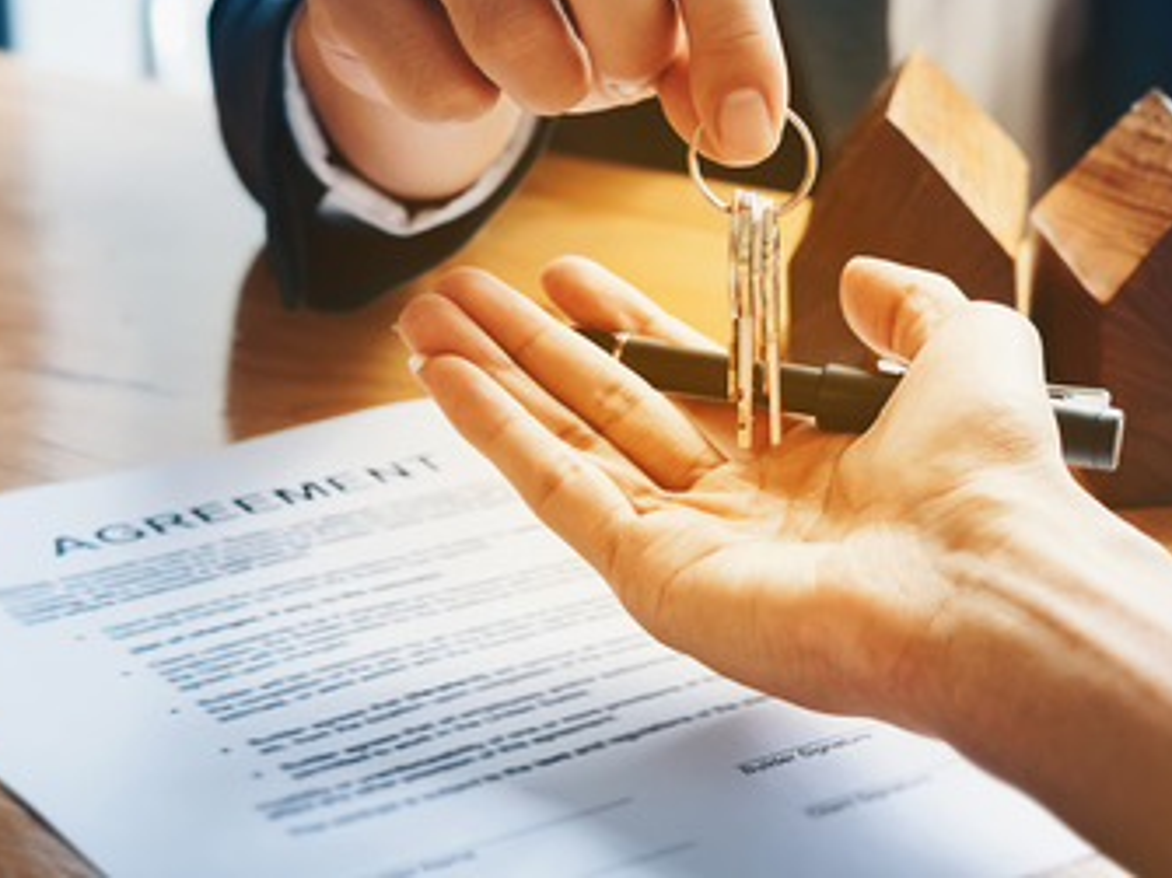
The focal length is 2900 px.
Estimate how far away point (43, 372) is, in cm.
78.0
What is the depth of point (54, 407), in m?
0.76
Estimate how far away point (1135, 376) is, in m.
0.69
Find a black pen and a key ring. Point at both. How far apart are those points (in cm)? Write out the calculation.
Black pen: pixel (848, 393), depth ≈ 67.1 cm
Key ring: pixel (788, 201), depth ≈ 69.7 cm
Difference in the image plane ≈ 4.7 cm
Depth difference = 69.7 - 67.1 = 2.6 cm
Distance = √(difference in the image plane² + depth difference²) = √(4.7² + 2.6²) = 5.4 cm
